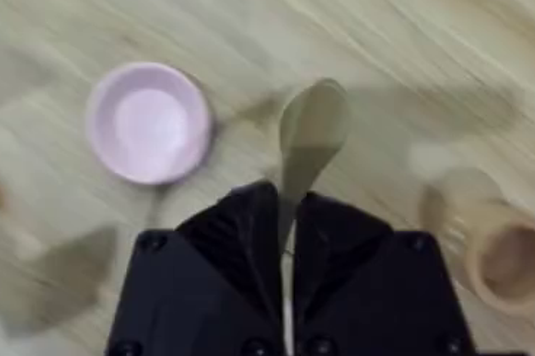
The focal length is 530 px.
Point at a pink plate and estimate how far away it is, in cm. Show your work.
Position in the image: (150, 122)
Opposite edges: (86, 124), (211, 124)
Span in the image = 211 - 86 = 125 px
Actual span ≈ 8.2 cm
Distance from the camera = focal length · actual span / span in the image = 530 · 8.2 / 125 = 34.8 cm
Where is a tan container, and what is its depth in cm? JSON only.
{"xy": [513, 259], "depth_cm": 32.3}
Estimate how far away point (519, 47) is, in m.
0.357
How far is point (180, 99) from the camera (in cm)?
35.2
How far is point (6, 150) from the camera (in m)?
0.359
